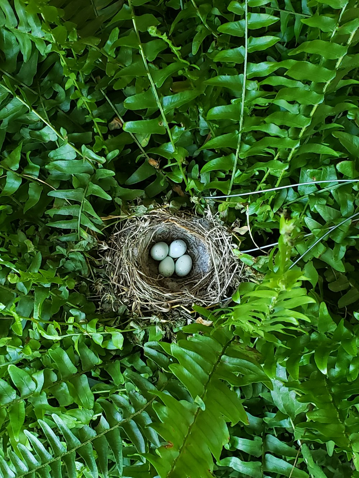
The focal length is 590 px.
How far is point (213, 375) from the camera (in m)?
0.396
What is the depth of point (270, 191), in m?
0.458
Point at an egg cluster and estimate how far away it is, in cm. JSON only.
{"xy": [170, 257], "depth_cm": 57.7}
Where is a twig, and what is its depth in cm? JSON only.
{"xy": [249, 228], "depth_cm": 48.0}
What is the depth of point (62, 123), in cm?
47.0
